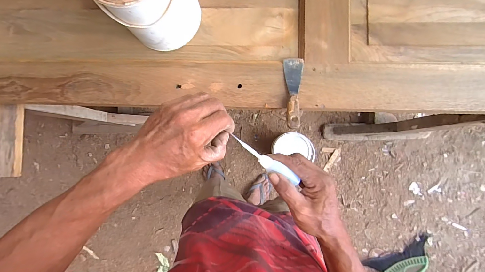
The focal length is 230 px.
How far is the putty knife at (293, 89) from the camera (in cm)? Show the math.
Edges: (293, 58), (293, 129)
Physical size parallel to the image plane ~ 16.1 cm
Size in the image = 129 - 58 = 71 px
Distance from the camera = focal length * physical size / size in the image = 230 * 16.1 / 71 = 52.2 cm
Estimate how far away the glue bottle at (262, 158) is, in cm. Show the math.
Edges: (233, 137), (297, 176)
Physical size parallel to the image plane ~ 10.9 cm
Size in the image = sqrt((297 - 233)**2 + (176 - 137)**2) = 75 px
Distance from the camera = focal length * physical size / size in the image = 230 * 10.9 / 75 = 33.4 cm
